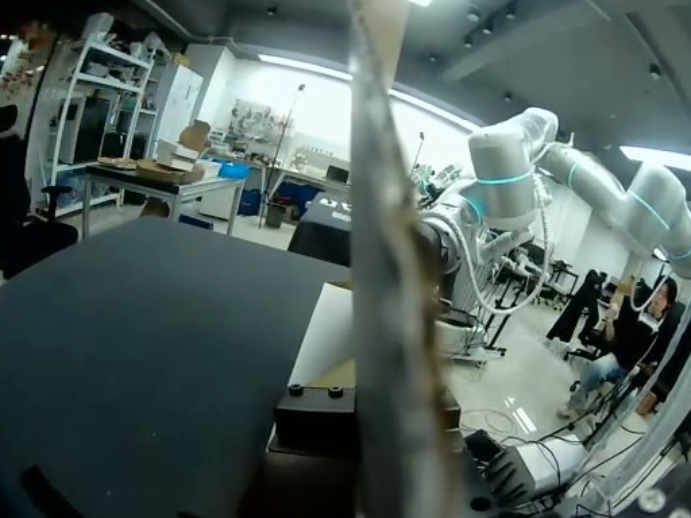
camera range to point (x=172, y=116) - 2.9 m
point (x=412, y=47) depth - 3.4 m
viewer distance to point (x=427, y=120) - 4.5 m
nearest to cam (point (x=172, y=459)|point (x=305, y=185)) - point (x=172, y=459)
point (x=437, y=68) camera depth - 3.6 m
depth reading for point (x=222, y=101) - 4.0 m
